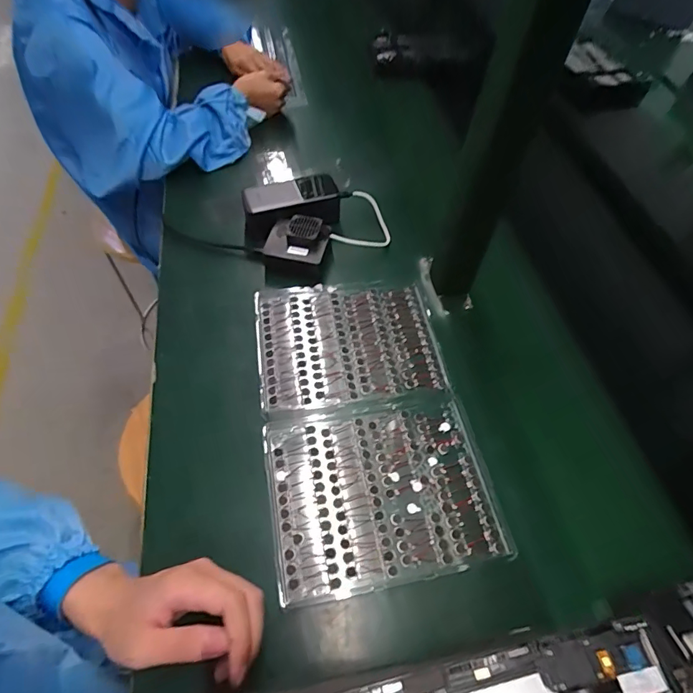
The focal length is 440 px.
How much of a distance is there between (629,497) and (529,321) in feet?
0.878

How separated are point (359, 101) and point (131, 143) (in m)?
0.416

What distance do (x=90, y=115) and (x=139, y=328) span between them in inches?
30.40

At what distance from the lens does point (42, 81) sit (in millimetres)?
729

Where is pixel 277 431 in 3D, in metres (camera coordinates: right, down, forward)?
(-0.071, 0.087, 0.450)

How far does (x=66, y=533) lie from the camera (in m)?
0.353

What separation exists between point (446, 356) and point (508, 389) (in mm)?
99

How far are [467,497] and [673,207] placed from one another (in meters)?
1.318

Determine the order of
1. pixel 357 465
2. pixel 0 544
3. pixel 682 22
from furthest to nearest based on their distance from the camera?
pixel 682 22, pixel 357 465, pixel 0 544

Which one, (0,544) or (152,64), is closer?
(0,544)

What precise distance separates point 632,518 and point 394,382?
1.246 ft

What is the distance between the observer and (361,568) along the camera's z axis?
386 mm

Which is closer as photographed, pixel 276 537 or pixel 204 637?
pixel 204 637

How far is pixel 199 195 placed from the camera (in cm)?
72.7

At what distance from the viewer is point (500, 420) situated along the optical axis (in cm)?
59.7

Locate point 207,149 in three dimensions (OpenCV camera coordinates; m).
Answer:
(-0.218, -0.310, 0.691)

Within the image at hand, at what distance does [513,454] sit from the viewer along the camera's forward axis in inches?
23.71

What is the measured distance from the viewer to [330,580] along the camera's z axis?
378 millimetres

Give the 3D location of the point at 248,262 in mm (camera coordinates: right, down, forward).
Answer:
(-129, -111, 579)

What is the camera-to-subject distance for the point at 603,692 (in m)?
0.224

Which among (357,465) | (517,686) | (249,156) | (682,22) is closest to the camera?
(517,686)

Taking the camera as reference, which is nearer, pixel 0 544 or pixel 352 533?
pixel 0 544

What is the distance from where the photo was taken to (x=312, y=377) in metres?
0.489
